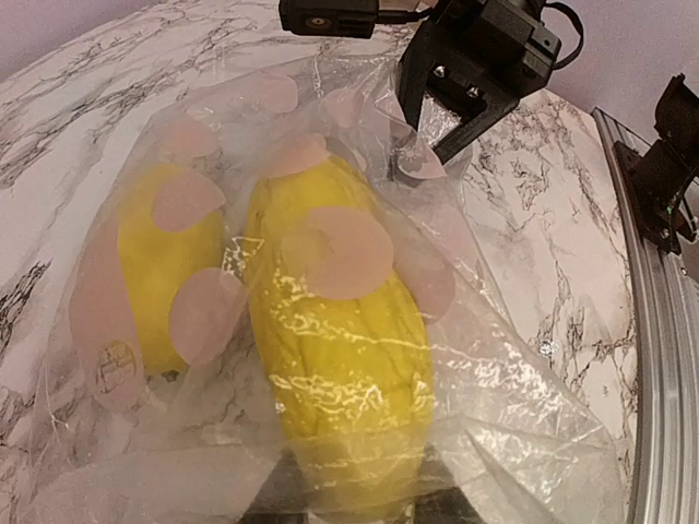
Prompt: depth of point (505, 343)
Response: 0.189 metres

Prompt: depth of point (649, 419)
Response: 0.187 metres

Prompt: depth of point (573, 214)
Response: 0.291 metres

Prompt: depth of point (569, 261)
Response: 0.253 metres

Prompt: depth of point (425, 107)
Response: 0.190 metres

